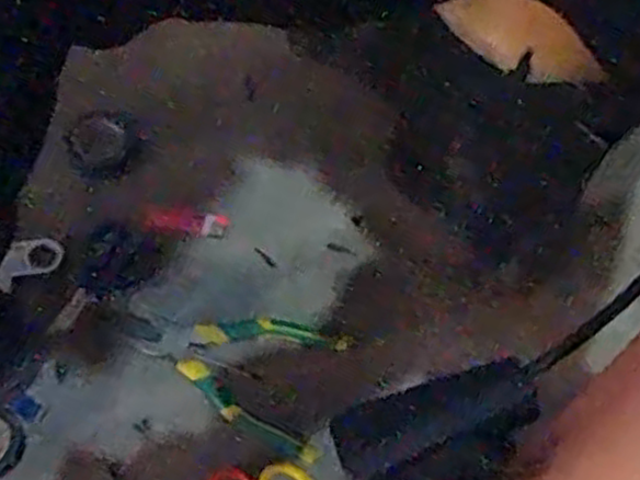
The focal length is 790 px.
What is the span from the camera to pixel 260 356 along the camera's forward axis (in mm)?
687

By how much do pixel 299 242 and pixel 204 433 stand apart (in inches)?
7.97

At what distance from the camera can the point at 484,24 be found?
51.3 cm

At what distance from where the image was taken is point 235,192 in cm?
77.5

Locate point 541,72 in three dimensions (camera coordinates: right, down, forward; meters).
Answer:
(0.141, -0.106, 0.512)

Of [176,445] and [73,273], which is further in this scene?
[73,273]

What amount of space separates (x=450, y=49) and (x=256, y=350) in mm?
307

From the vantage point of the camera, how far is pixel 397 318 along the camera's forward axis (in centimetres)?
69.0

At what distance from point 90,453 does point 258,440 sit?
0.143 metres

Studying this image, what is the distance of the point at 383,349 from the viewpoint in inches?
26.72

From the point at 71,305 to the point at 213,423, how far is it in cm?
17.3

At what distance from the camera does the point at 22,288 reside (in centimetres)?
71.4

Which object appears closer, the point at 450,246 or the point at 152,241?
the point at 450,246

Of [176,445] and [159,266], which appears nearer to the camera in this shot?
[176,445]

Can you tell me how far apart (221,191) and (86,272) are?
0.491 ft

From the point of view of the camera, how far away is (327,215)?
2.514 ft

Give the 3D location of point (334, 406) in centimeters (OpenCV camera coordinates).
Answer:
(1.3, 14.2, 66.7)

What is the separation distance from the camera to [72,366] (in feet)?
2.274

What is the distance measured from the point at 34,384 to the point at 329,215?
12.16 inches

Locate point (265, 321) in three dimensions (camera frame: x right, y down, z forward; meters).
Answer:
(-0.048, 0.073, 0.695)

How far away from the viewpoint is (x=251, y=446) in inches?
25.87
